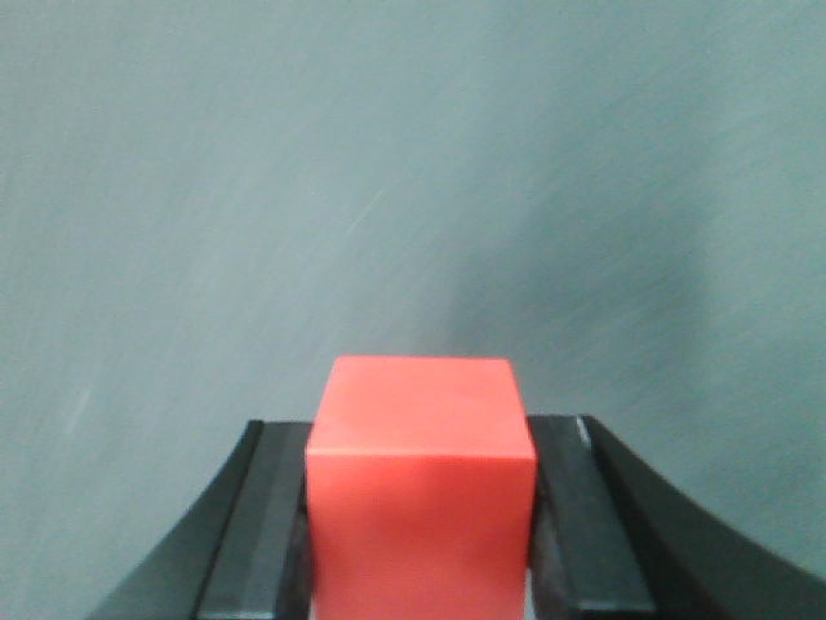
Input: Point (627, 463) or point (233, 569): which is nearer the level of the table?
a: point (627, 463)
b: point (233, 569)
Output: a
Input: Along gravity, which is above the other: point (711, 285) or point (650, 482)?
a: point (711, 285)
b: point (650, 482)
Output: b
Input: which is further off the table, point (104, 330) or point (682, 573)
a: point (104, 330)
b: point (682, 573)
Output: b
